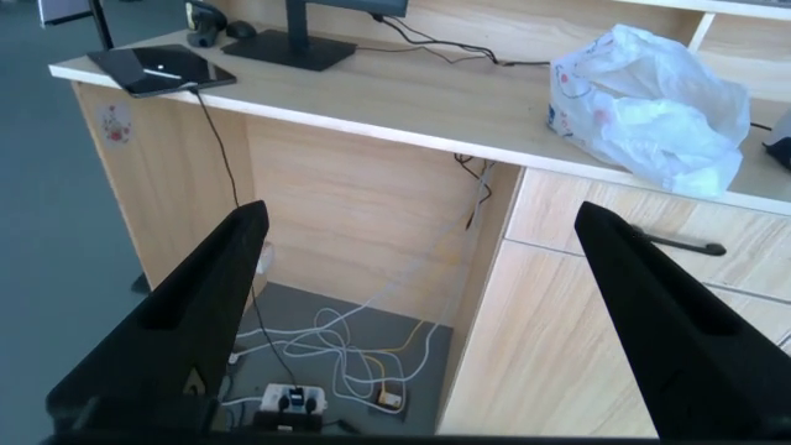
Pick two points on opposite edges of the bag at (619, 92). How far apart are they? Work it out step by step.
Real span: about 24.7 cm
Opposite edges: (553, 63), (738, 145)
Span in pixels = sqrt((738 - 553)^2 + (145 - 63)^2) = 202 px
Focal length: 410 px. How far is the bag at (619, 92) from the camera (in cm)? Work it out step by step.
Depth = focal length * real span / span in pixels = 410 * 24.7 / 202 = 50.1 cm
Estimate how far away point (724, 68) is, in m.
0.85
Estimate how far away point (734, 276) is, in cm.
58.3
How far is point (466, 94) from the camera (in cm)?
71.7
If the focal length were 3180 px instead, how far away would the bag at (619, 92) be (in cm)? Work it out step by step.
Depth = focal length * real span / span in pixels = 3180 * 24.7 / 202 = 388.8 cm
